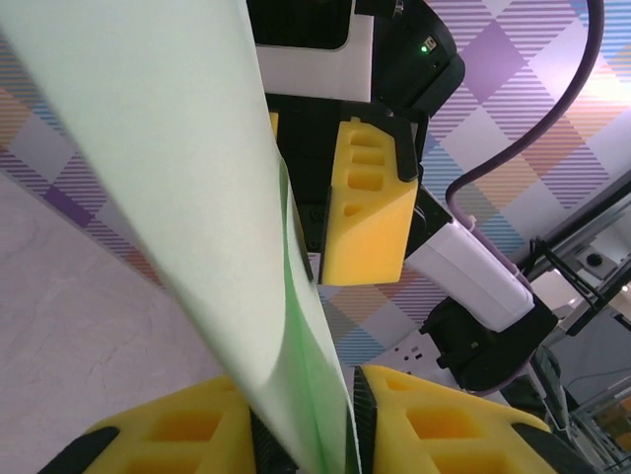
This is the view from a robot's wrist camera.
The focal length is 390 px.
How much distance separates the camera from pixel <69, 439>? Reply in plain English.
41.7 cm or so.
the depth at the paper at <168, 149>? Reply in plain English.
About 4.5 cm.
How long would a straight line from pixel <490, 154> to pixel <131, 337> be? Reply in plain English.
65.3 cm
